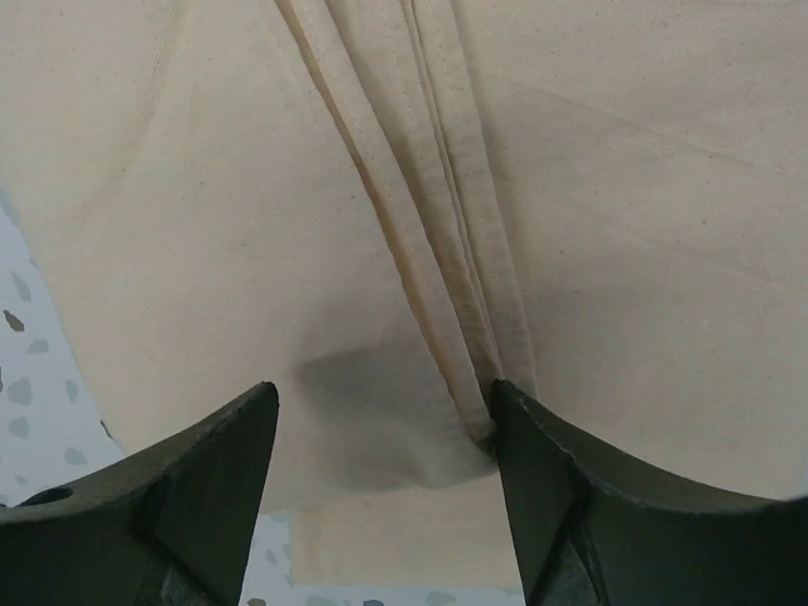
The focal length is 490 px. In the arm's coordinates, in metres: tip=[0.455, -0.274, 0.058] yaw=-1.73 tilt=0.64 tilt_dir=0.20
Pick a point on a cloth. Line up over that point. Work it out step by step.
Cloth: pixel (374, 207)
Spot straight below the gripper: (391, 379)
Error right in the image ≈ -0.005 m
Error up in the image ≈ 0.053 m
Image right, in the arm's axes = (cos(yaw), sin(yaw)) = (cos(-1.73), sin(-1.73)) = (-0.159, -0.987)
Image up, in the arm's axes = (-sin(yaw), cos(yaw)) = (0.987, -0.159)
Move = error right · image right + error up · image up = -0.005 · (-0.159, -0.987) + 0.053 · (0.987, -0.159) = (0.053, -0.003) m
Goal = tip + move = (0.455, -0.274) + (0.053, -0.003) = (0.508, -0.277) m
Length of the move = √(0.053² + (-0.003)²) = 0.053 m
Already lined up (within 0.02 m)? 0.053 ≥ 0.02, so no
